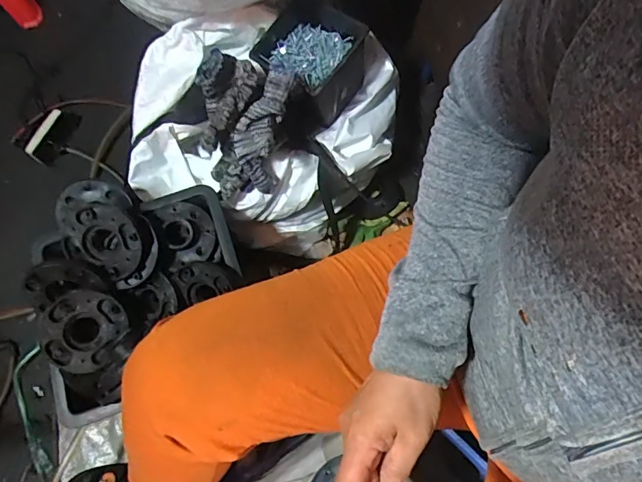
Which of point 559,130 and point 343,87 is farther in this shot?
point 343,87

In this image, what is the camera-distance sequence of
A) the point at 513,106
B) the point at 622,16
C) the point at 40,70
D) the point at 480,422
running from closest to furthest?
the point at 622,16
the point at 513,106
the point at 480,422
the point at 40,70

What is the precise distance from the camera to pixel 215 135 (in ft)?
2.082

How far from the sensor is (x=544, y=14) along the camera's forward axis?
0.224m

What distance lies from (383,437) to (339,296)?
0.439 ft

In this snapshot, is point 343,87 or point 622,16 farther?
point 343,87

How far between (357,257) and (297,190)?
0.866 ft

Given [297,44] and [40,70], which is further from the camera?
[40,70]

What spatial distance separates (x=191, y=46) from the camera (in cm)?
76.3

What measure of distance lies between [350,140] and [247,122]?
0.189 metres

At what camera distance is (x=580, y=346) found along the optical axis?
214 millimetres

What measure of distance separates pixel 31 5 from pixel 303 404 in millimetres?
1170

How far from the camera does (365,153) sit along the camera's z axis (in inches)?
29.38

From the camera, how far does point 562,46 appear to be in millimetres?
215

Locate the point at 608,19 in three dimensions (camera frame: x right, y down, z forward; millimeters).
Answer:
(110, -84, 180)

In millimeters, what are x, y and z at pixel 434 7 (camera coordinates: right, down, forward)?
(192, -393, 793)

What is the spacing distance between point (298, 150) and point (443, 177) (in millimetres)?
368

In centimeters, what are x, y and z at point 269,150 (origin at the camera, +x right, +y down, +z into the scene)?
(-6.6, -11.5, 59.9)

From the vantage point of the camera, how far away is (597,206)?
19.3cm

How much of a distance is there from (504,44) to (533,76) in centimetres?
3.9

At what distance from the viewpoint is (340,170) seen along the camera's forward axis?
2.376 ft

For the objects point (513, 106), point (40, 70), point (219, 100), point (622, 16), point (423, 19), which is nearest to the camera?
point (622, 16)

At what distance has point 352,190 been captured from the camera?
0.803 meters
